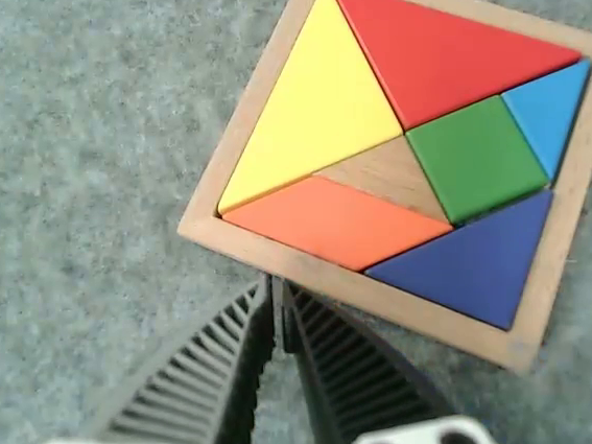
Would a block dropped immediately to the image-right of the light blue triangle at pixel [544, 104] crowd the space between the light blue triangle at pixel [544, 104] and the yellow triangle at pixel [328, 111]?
no

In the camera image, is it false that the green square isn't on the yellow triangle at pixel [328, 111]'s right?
yes

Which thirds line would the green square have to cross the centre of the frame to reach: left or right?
left

